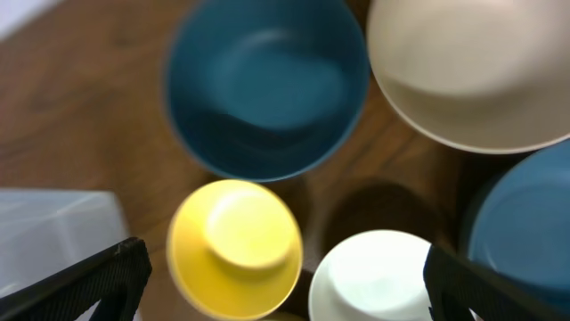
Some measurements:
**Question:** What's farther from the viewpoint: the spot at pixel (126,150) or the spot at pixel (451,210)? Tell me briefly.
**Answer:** Farther: the spot at pixel (126,150)

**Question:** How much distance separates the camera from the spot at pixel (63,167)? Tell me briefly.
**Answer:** Around 33.5 cm.

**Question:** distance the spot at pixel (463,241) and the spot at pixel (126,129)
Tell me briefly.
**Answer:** Straight line: 35.1 cm.

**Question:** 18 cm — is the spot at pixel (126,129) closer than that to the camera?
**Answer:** No

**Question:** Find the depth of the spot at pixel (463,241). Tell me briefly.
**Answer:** Roughly 24.2 cm.

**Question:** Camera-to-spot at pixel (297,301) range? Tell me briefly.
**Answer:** Close to 27.6 cm.

